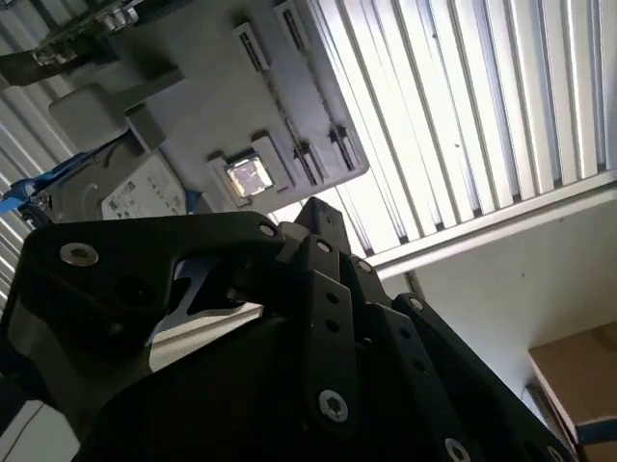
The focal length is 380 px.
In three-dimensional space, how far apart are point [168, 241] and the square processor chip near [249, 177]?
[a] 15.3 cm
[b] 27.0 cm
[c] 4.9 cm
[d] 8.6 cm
b
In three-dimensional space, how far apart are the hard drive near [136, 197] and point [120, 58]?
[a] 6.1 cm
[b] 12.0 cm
b
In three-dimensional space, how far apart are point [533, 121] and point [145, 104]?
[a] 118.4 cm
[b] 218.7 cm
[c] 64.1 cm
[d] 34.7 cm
d
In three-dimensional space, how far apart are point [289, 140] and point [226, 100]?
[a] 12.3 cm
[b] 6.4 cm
b
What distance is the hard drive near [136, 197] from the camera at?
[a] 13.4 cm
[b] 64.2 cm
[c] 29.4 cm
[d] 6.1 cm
c
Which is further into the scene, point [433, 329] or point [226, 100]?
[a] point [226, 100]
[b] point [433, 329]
a
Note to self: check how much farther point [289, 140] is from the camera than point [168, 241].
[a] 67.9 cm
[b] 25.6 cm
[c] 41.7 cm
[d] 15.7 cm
b
